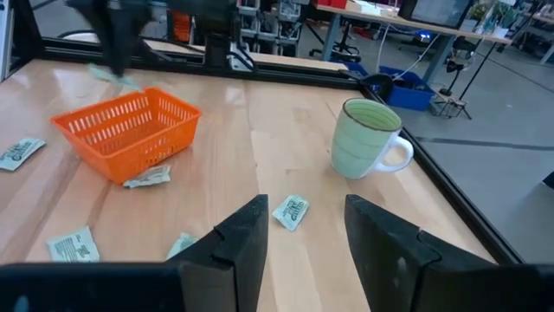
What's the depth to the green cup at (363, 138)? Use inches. The depth is 15 inches.
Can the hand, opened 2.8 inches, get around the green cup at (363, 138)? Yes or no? no
